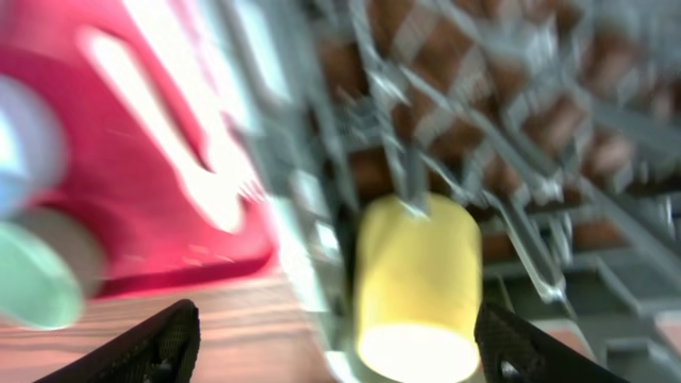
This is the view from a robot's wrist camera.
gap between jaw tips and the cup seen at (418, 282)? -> 9.1 centimeters.
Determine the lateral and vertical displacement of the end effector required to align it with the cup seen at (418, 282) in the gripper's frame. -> Right by 4.1 centimeters; down by 4.4 centimeters.
